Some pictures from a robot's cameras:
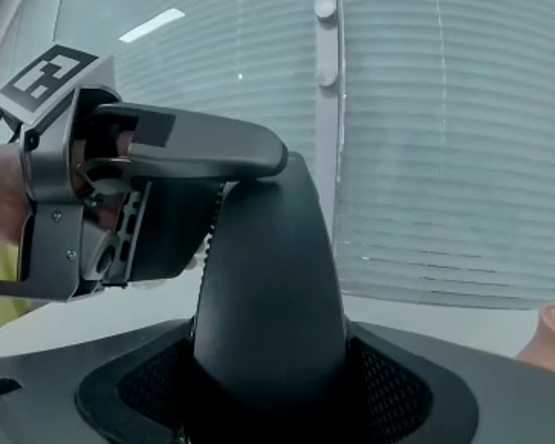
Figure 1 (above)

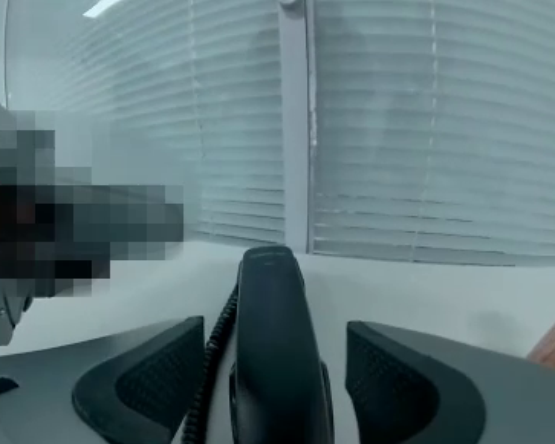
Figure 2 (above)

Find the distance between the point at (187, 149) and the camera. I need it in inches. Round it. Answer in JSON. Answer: {"result_in": 14}
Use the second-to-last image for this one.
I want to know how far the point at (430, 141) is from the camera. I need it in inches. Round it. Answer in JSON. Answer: {"result_in": 11}
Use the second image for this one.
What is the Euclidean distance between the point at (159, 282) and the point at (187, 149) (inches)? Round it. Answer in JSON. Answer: {"result_in": 9}
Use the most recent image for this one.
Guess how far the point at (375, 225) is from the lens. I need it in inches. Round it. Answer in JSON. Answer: {"result_in": 12}
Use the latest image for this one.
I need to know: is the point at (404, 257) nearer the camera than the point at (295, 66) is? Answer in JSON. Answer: {"result": false}
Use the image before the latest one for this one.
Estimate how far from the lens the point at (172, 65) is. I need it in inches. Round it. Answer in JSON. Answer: {"result_in": 16}
